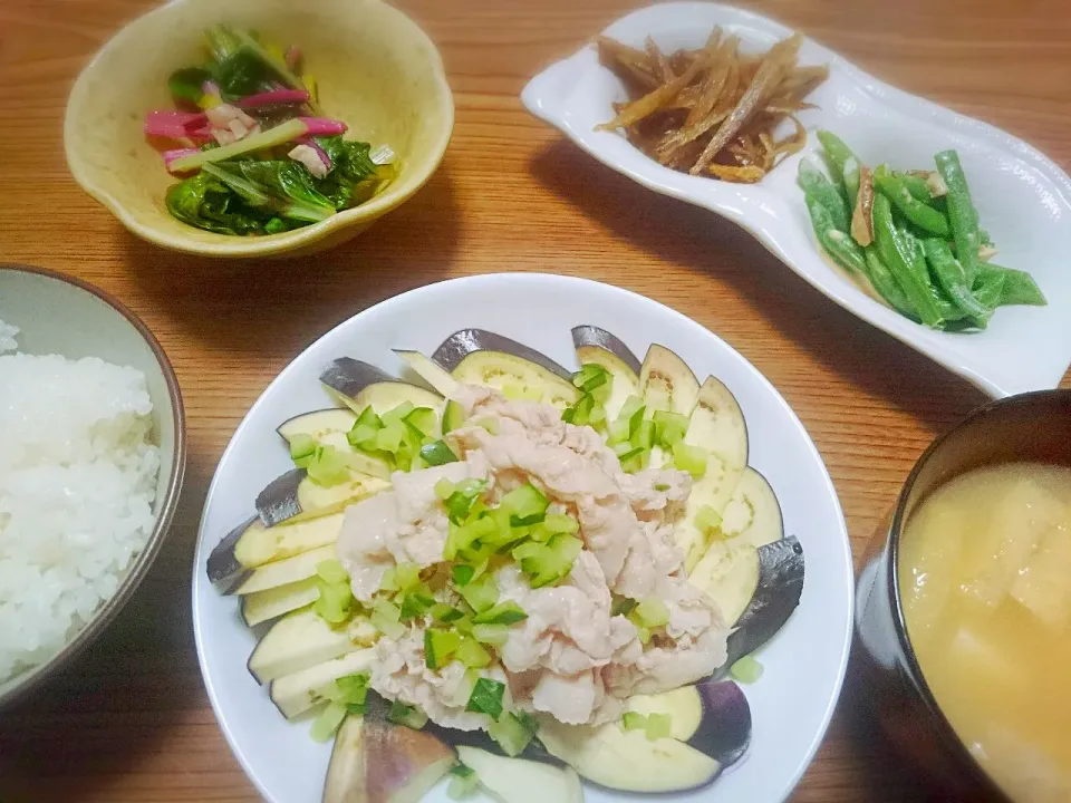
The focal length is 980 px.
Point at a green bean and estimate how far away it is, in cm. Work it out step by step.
Location: (961, 212)
Edge pixels: (947, 151), (973, 283)
Size in pixels = sqrt((973 - 947)^2 + (283 - 151)^2) = 135 px
Actual size: about 4.6 cm
Distance = focal length * actual size / size in pixels = 980 * 4.6 / 135 = 33.4 cm
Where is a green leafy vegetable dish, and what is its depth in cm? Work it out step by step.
Location: (259, 142)
Edge pixels: (170, 88), (364, 202)
Size in pixels = sqrt((364 - 170)^2 + (202 - 88)^2) = 225 px
Actual size: about 7.7 cm
Distance = focal length * actual size / size in pixels = 980 * 7.7 / 225 = 33.5 cm
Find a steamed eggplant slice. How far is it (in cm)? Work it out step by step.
Location: (721, 462)
Edge pixels: (690, 571), (725, 388)
Size in pixels = sqrt((725 - 690)^2 + (571 - 388)^2) = 186 px
Actual size: about 5.2 cm
Distance = focal length * actual size / size in pixels = 980 * 5.2 / 186 = 27.4 cm
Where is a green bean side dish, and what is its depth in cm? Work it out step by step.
Location: (910, 238)
Edge pixels: (803, 160), (1042, 305)
Size in pixels = sqrt((1042 - 803)^2 + (305 - 160)^2) = 280 px
Actual size: about 9.5 cm
Distance = focal length * actual size / size in pixels = 980 * 9.5 / 280 = 33.2 cm
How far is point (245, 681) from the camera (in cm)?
25.1
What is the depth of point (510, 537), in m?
0.246
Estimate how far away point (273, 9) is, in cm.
34.9
